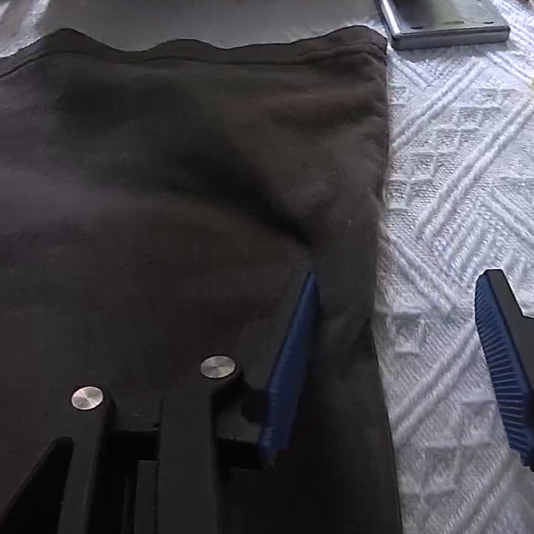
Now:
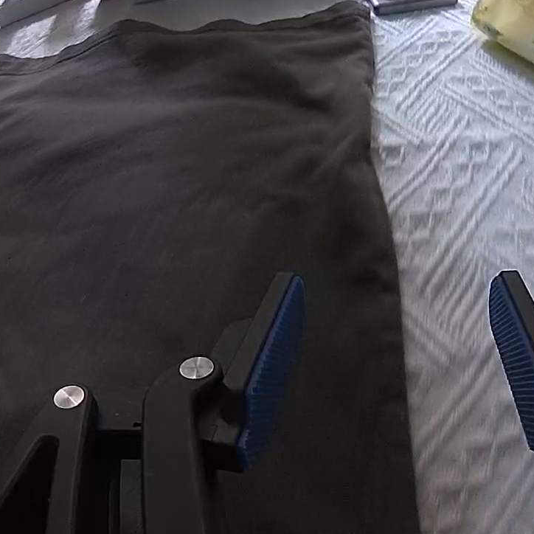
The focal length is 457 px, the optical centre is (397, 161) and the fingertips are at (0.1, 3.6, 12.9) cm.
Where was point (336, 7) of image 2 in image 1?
[340, 36]
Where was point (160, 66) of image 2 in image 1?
[83, 119]
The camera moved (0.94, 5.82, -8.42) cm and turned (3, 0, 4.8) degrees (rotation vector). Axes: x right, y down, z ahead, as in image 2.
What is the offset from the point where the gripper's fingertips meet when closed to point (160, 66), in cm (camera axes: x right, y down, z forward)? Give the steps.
Same point in image 1: (83, 119)
Lens distortion: too large to triangulate
Depth by eye ≈ 24.2 cm
Right of the camera ≈ -14.1 cm
Down from the camera ≈ -5.7 cm
From the fingertips = (right, down, depth) - fingertips = (-14.1, -5.7, 24.2) - (0.1, 3.6, 12.9) = (-14.2, -9.3, 11.3) cm
Between the fingers? no
